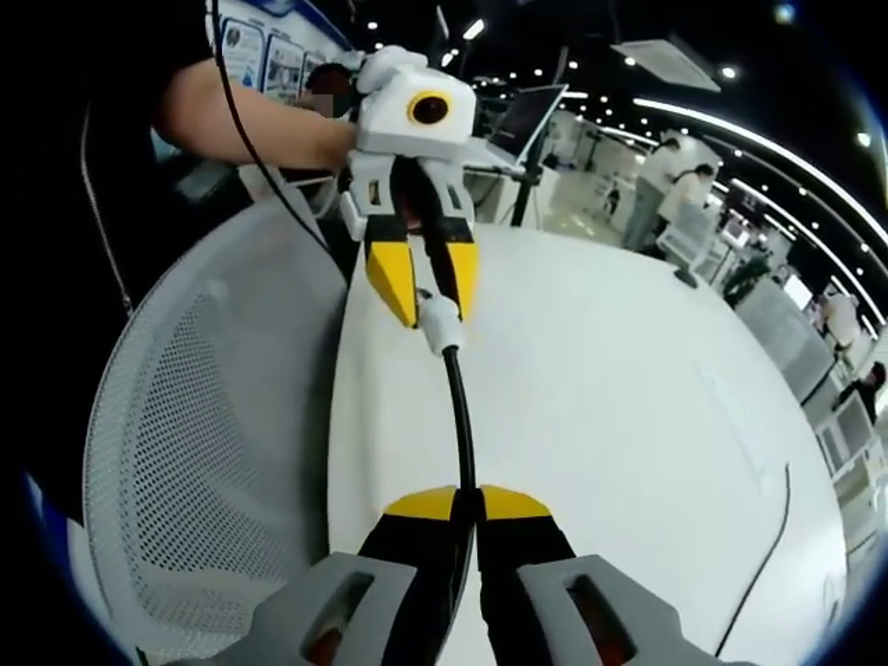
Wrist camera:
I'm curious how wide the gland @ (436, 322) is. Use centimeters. 1.9
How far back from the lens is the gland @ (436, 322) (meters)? 0.146
